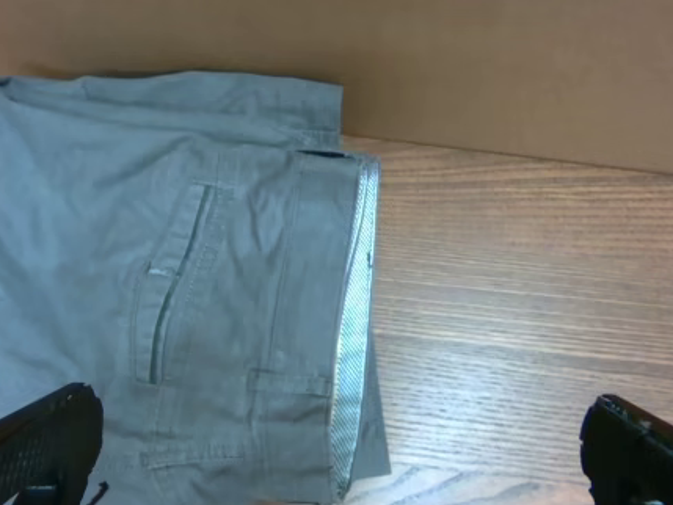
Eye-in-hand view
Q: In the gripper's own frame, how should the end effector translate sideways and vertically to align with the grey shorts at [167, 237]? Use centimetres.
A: Left by 11.4 centimetres / down by 7.3 centimetres.
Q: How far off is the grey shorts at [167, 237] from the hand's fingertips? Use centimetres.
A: 25.8 centimetres.
